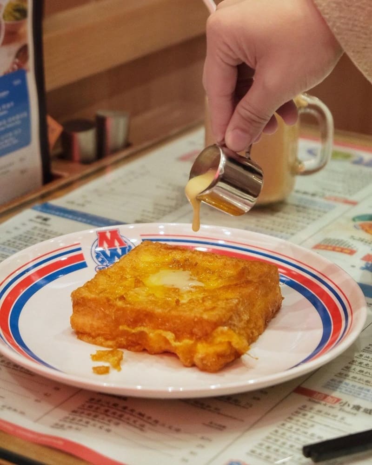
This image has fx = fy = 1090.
Prompt: So how long's the french toast at pixel (x=178, y=304)?
(A) 238 mm
(B) 129 mm
(C) 70 mm
Response: (B)

Prompt: In the real world, how wide is the mug handle at pixel (x=324, y=131)?
(A) 32 mm
(B) 19 mm
(C) 53 mm
(D) 11 mm
Response: (A)

Prompt: which one closer to camera, the french toast at pixel (x=178, y=304) or the mug handle at pixel (x=324, y=131)?
(A) the french toast
(B) the mug handle
Response: (A)

